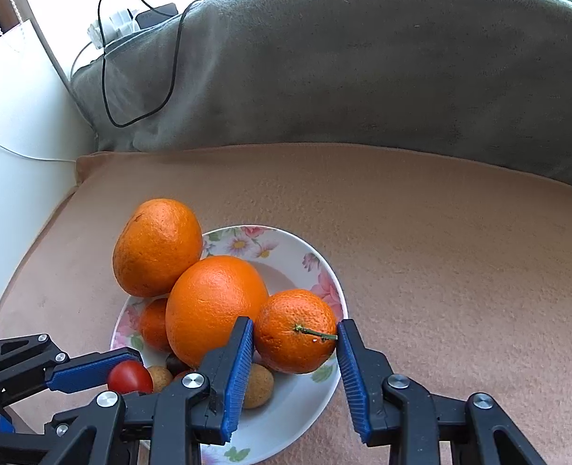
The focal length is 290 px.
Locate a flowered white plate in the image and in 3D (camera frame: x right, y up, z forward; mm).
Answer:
(286, 431), at (0, -101, 123)

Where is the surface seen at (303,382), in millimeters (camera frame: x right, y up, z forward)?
(10, -84, 147)

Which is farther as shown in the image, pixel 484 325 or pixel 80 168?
pixel 80 168

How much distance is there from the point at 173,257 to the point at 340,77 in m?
0.20

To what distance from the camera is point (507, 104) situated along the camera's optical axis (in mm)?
169

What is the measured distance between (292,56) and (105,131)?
1.380 feet

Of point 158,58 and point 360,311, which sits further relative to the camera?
point 158,58

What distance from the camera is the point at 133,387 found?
11.0 cm

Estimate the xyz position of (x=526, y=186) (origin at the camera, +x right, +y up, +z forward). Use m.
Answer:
(0.222, 0.048, 0.198)

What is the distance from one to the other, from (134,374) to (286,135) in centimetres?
26.2

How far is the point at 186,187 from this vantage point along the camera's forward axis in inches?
13.28

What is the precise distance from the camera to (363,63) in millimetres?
204

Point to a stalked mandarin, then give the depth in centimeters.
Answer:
(290, 337), 10.6 centimeters

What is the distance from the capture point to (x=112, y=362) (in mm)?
121

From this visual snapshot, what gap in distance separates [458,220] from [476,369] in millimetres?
120

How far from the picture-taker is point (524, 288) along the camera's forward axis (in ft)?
0.51

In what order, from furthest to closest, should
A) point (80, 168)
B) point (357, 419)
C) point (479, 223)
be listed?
point (80, 168) > point (479, 223) > point (357, 419)

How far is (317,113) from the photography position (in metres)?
0.26

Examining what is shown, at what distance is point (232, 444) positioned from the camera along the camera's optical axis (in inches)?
5.01
